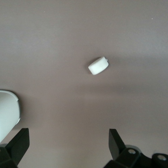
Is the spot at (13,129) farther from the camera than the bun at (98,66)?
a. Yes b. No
a
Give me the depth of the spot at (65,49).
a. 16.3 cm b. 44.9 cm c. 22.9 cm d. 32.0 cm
b
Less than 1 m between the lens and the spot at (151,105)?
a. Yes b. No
a
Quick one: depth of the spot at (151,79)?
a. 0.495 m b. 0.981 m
a
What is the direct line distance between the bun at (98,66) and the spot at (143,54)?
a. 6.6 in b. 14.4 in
a
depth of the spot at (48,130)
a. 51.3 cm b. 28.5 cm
a
